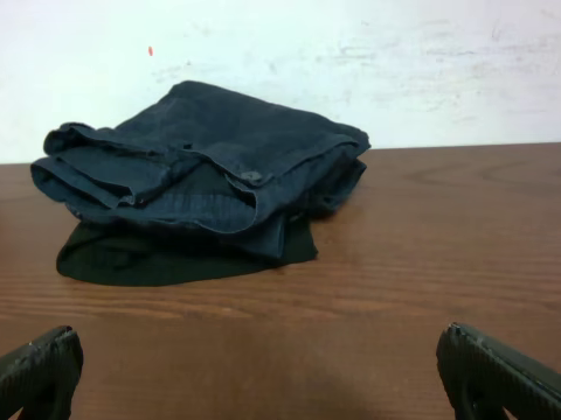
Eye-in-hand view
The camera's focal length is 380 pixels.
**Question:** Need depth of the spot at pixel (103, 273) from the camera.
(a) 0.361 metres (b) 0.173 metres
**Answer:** a

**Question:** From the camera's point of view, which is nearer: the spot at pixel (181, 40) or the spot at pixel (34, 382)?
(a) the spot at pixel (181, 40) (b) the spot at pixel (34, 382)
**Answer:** b

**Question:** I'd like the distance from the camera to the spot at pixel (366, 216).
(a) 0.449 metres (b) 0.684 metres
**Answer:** a

